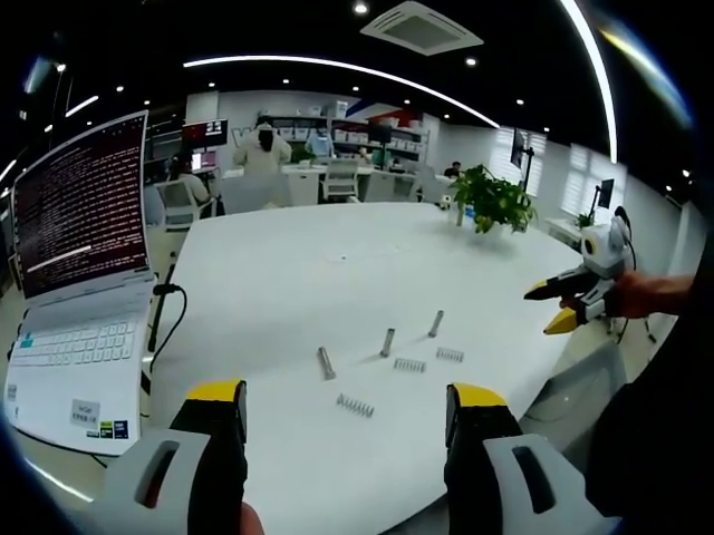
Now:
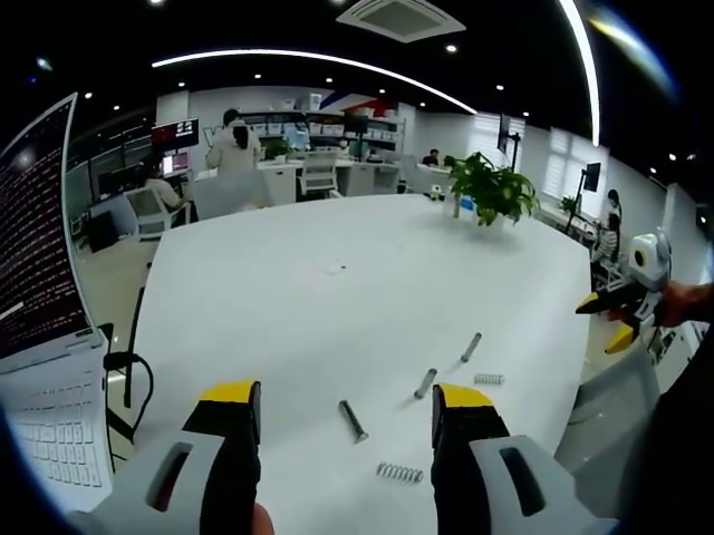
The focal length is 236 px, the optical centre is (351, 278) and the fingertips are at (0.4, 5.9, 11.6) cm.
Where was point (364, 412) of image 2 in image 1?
[337, 359]
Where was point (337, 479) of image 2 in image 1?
[305, 403]
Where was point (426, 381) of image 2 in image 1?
[387, 342]
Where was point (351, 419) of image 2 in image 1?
[325, 363]
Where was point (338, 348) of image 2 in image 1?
[327, 314]
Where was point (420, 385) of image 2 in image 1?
[384, 345]
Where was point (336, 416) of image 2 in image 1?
[314, 359]
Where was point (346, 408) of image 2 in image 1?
[322, 354]
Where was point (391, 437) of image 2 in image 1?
[355, 380]
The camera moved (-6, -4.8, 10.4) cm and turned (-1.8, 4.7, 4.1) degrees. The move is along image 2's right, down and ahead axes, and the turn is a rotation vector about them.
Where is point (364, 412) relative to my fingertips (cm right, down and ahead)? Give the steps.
Same point in image 1: (337, 359)
Lens distortion: too large to triangulate
Estimated depth ≈ 26.7 cm
Right of the camera ≈ 1.7 cm
Down from the camera ≈ 17.1 cm
From the fingertips = (right, down, depth) − fingertips = (1.7, 17.1, 26.7) − (0.4, 5.9, 11.6) = (1.3, 11.2, 15.1) cm
Would the fingertips close on that exact spot? no
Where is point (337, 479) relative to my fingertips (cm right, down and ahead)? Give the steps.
Same point in image 1: (305, 403)
Lens distortion: too large to triangulate
Estimated depth ≈ 18.8 cm
Right of the camera ≈ -1.5 cm
Down from the camera ≈ 22.0 cm
From the fingertips = (right, down, depth) − fingertips = (-1.5, 22.0, 18.8) − (0.4, 5.9, 11.6) = (-1.9, 16.1, 7.2) cm
Would the fingertips close on that exact spot? no
